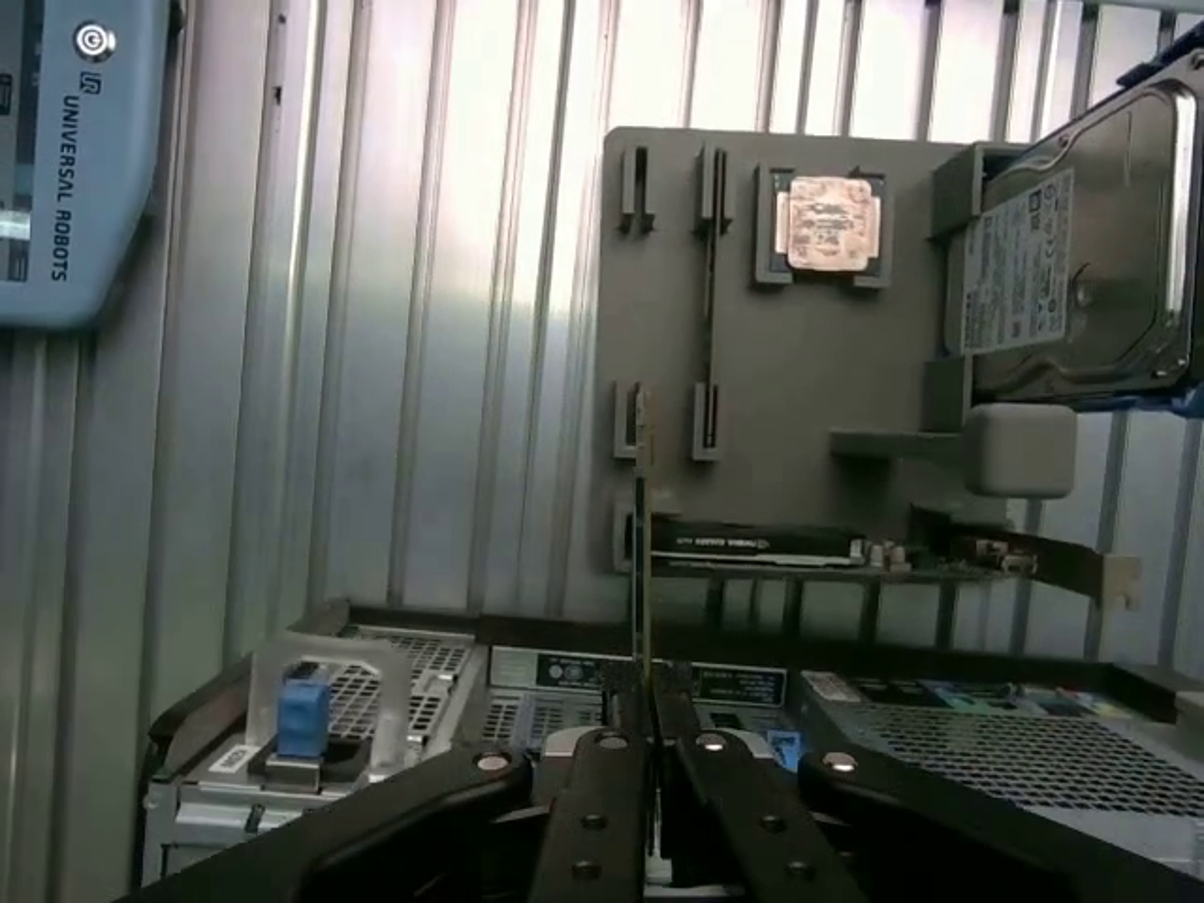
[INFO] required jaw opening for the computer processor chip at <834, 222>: 4cm
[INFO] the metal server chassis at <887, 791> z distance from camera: 9cm
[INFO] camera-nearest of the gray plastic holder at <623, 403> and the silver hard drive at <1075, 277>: The silver hard drive
